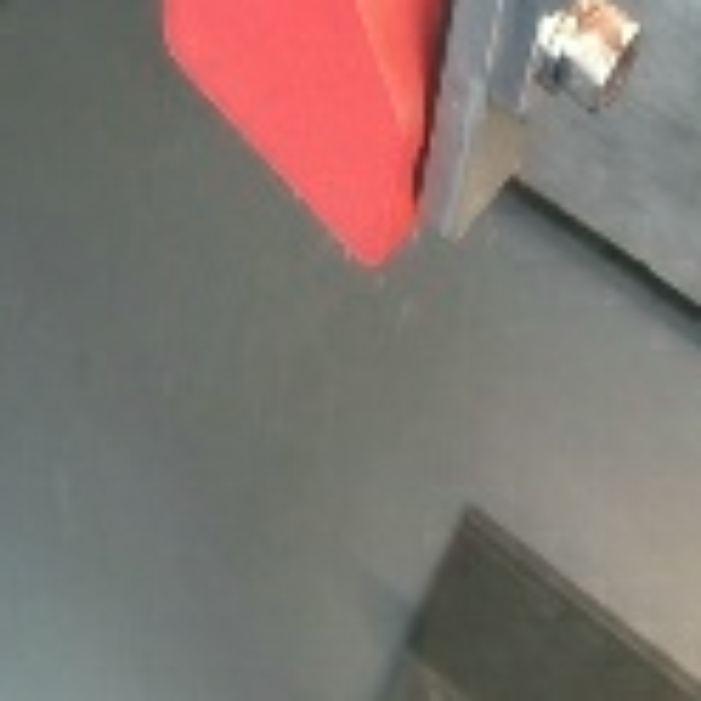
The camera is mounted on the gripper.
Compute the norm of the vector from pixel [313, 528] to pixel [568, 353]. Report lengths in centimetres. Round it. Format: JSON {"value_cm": 11}
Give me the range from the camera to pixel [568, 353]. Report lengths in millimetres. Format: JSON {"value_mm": 348}
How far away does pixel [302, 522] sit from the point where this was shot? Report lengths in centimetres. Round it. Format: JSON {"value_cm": 30}
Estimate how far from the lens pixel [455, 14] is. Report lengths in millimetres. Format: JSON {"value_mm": 111}
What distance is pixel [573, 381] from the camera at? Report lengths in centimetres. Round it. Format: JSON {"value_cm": 34}
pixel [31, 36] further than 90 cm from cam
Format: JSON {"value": false}
